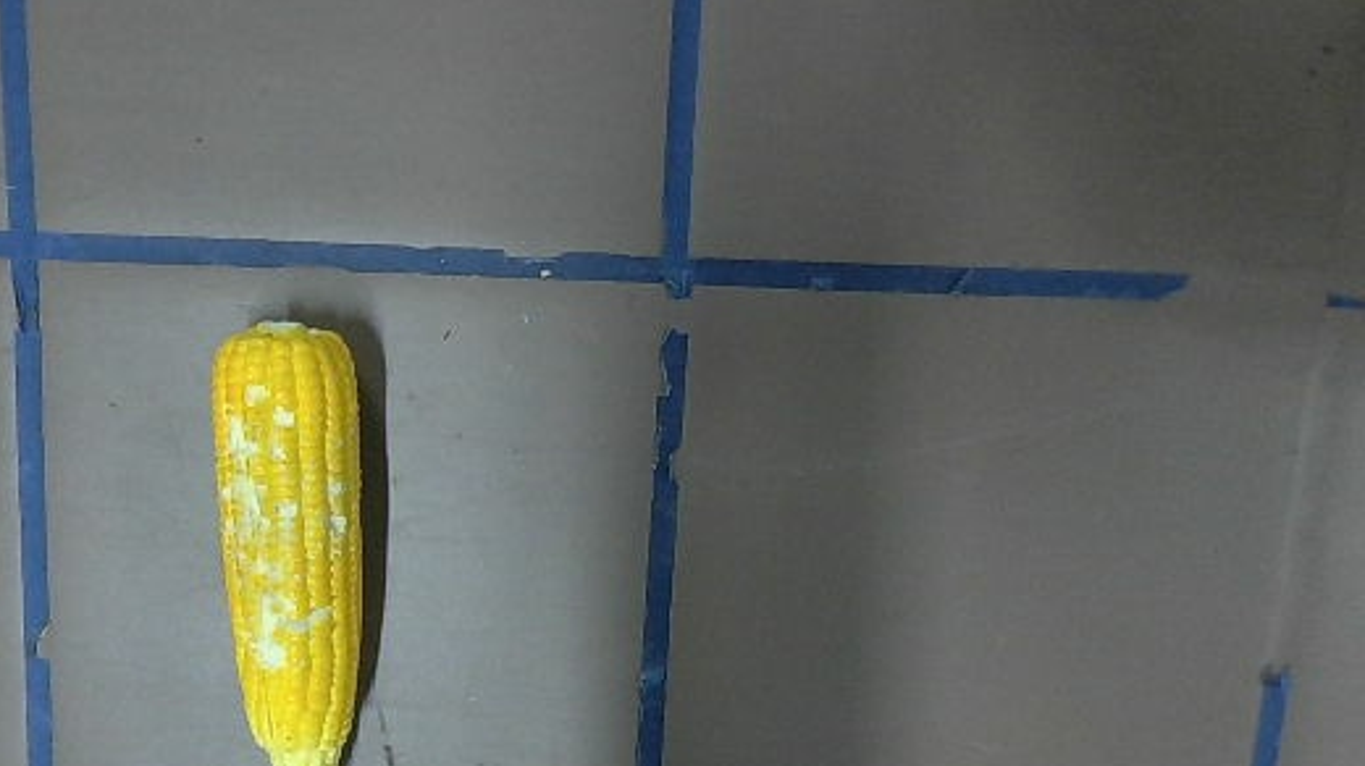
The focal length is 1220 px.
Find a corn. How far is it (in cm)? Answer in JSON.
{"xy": [282, 394], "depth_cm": 40.4}
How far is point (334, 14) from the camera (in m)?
0.428
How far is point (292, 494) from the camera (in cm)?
41.0
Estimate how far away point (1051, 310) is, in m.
0.443
